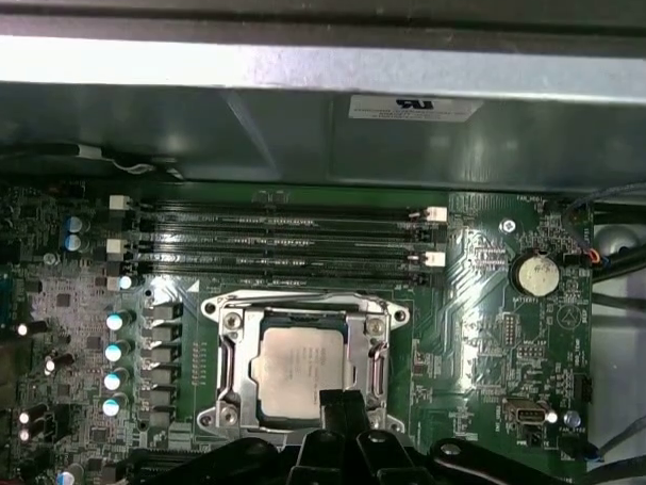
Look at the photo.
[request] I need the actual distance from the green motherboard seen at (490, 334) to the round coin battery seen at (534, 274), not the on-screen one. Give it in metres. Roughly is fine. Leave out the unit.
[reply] 0.04
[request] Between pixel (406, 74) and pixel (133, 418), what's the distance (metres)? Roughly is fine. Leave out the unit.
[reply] 0.21
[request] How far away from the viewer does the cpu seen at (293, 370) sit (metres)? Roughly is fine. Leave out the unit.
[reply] 0.20
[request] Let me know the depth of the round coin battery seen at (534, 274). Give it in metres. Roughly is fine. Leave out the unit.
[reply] 0.21
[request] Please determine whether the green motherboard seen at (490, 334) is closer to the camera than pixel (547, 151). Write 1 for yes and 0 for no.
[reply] 0
